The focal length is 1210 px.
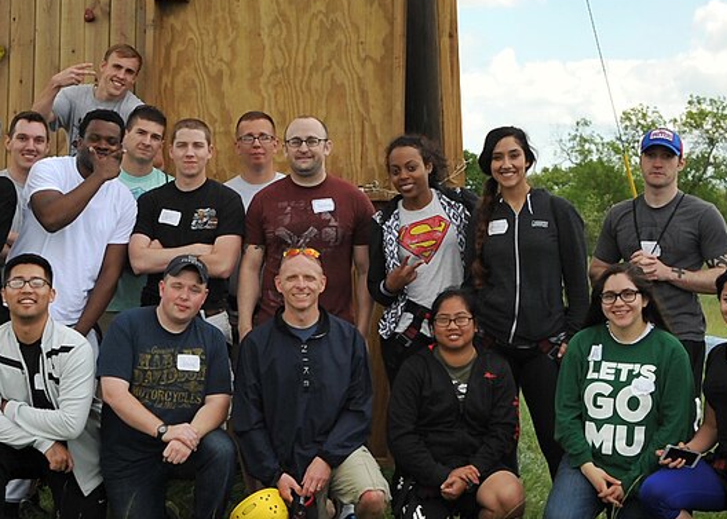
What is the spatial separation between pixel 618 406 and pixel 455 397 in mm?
695

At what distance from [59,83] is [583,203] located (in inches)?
1790

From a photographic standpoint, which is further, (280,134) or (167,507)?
(280,134)

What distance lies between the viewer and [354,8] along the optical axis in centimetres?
662

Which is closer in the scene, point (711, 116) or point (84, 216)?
point (84, 216)

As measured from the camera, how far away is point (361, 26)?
260 inches

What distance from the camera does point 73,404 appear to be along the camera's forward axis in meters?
5.04

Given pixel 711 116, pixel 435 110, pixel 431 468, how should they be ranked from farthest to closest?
pixel 711 116 > pixel 435 110 > pixel 431 468

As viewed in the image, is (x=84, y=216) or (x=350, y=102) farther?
(x=350, y=102)

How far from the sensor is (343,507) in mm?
5206

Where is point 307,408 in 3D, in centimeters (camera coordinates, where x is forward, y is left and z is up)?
(513, 24, -63)

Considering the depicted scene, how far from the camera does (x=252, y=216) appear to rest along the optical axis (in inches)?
220

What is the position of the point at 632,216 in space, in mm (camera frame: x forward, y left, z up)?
(5510, -1231, 195)

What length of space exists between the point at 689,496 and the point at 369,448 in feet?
7.23

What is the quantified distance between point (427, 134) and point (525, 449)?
2982 mm

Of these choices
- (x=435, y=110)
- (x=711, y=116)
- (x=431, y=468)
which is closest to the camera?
(x=431, y=468)

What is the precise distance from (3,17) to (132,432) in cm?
310

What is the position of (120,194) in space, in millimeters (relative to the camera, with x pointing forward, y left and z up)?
(5496, 1097, 291)

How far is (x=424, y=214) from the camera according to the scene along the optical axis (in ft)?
18.1

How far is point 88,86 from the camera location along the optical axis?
6.42 meters

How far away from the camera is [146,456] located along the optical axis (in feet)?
16.8

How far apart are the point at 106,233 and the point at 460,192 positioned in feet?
5.35

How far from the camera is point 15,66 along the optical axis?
7.04 metres
